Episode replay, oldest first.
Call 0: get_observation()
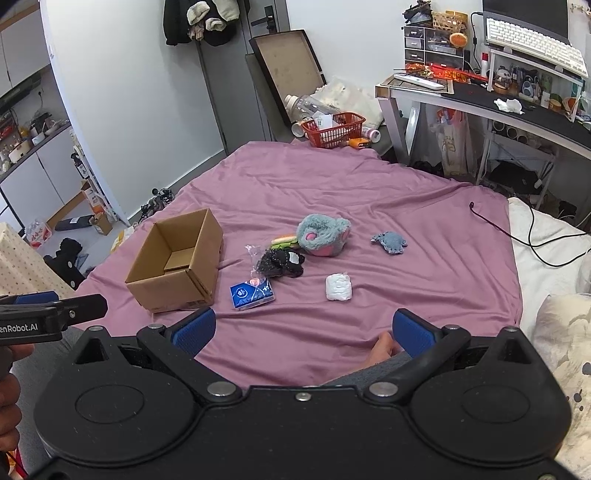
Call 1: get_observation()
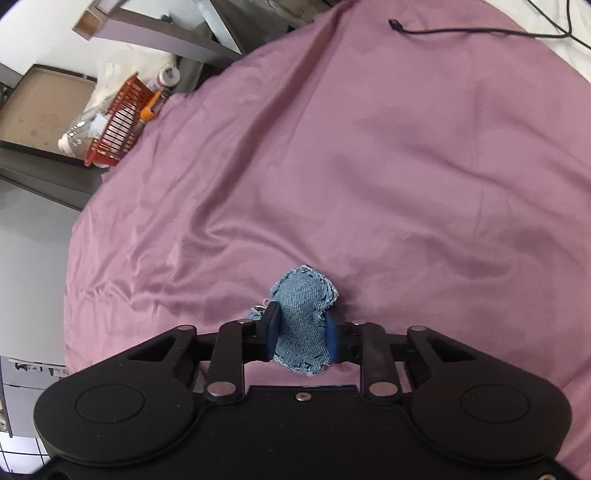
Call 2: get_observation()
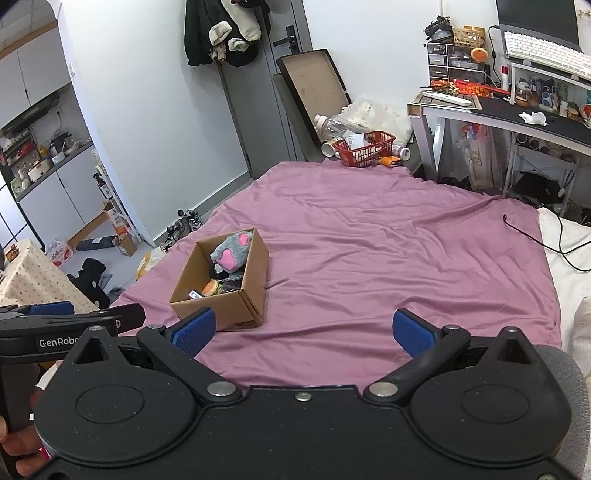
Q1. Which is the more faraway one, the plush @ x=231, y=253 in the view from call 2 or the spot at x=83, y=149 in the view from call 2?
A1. The spot at x=83, y=149 in the view from call 2

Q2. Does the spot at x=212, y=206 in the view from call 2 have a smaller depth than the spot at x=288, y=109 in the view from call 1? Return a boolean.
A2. False

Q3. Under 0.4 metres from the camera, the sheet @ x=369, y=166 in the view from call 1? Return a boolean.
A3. True

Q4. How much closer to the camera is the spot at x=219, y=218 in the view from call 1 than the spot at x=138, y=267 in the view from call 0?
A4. 0.274 metres

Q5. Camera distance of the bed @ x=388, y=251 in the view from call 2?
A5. About 0.550 metres

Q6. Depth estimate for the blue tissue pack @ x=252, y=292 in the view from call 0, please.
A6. About 0.466 metres

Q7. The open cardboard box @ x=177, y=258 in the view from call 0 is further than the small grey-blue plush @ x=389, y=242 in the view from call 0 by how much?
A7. About 0.099 metres

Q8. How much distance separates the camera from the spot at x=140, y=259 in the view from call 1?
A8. About 0.273 metres

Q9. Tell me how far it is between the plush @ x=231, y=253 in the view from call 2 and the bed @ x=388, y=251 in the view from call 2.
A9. About 0.318 metres

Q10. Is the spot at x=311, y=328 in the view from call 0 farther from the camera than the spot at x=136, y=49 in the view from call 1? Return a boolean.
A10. False

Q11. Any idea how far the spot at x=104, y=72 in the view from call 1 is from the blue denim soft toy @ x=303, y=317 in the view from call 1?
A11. About 0.945 metres

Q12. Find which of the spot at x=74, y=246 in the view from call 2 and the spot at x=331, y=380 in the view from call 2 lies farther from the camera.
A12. The spot at x=74, y=246 in the view from call 2

